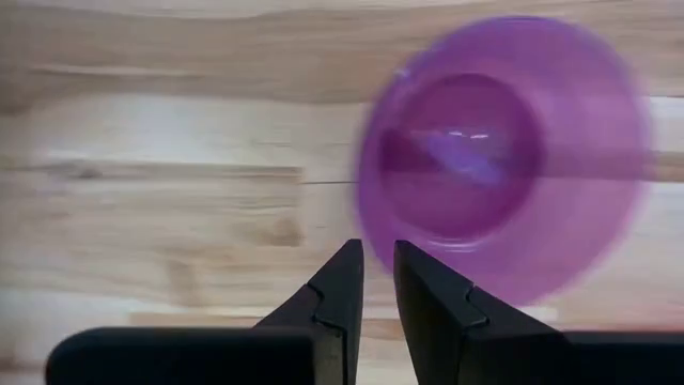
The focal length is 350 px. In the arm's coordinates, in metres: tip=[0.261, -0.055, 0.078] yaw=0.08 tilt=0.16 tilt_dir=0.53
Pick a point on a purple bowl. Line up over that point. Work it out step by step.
Purple bowl: pixel (502, 155)
Going straight down, the gripper lands at: (343, 191)
Offset right in the picture ≈ 0.086 m
Offset up in the picture ≈ 0.018 m
Picture right, in the arm's axes = (cos(yaw), sin(yaw)) = (cos(0.08), sin(0.08)) = (0.997, 0.080)
Picture up, in the arm's axes = (-sin(yaw), cos(yaw)) = (-0.080, 0.997)
Move = offset right × picture right + offset up × picture up = 0.086 × (0.997, 0.080) + 0.018 × (-0.080, 0.997) = (0.084, 0.025) m
Goal = tip + move = (0.261, -0.055) + (0.084, 0.025) = (0.345, -0.030) m
Distance to move = √(0.084² + 0.025²) = 0.088 m
Lined up to begin with (within 0.02 m)? 0.088 ≥ 0.02, so no
